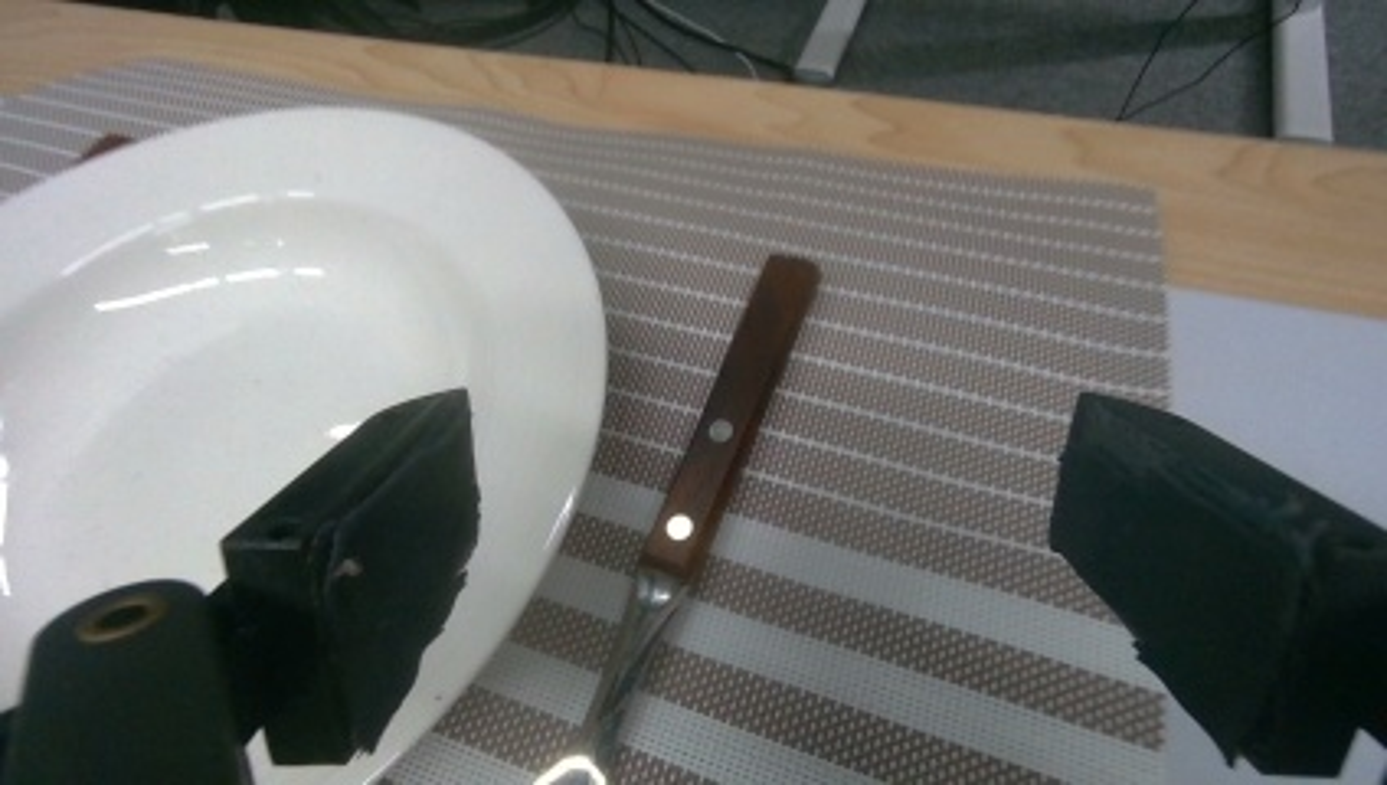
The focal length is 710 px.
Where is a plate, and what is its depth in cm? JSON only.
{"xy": [292, 269], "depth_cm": 21.2}
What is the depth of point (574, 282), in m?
0.171
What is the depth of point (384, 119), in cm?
21.0
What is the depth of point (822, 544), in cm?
16.7
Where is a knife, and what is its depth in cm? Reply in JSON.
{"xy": [672, 560], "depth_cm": 16.1}
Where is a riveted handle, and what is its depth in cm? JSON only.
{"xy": [783, 296], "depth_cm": 19.8}
